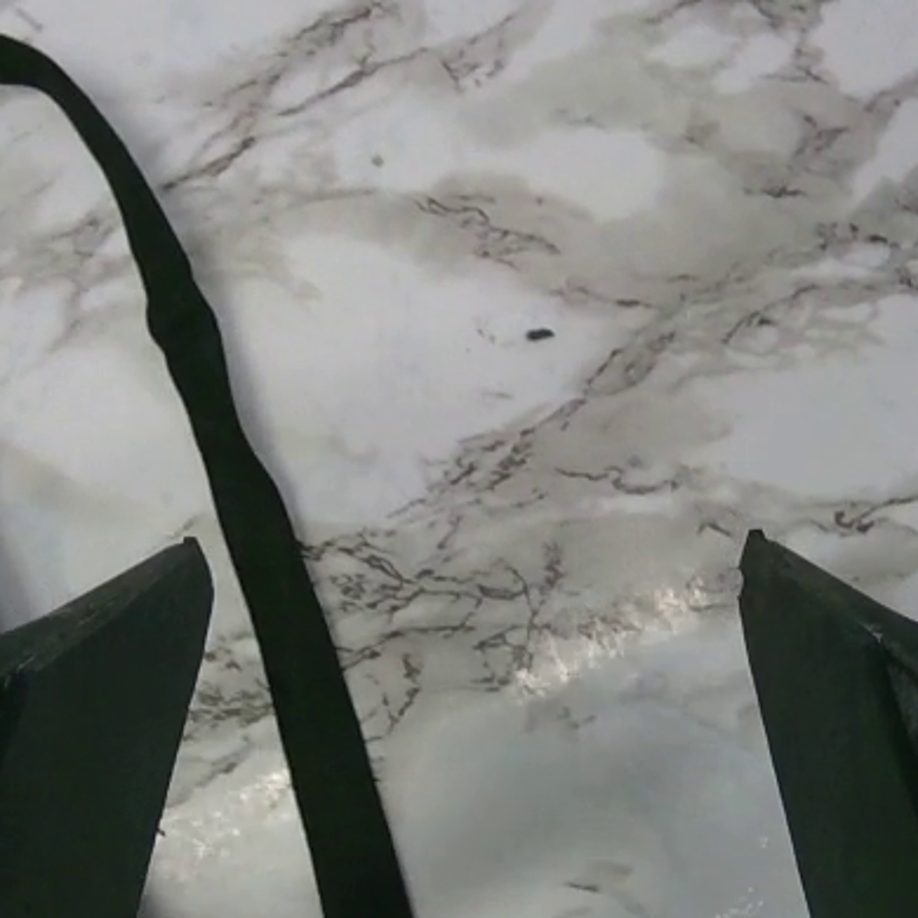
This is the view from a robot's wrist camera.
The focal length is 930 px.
Estimate how far the strap at <366, 902> sits to the left or right of the gripper tips. No need to be exact. Don't use digits. Answer: twenty-six millimetres to the left
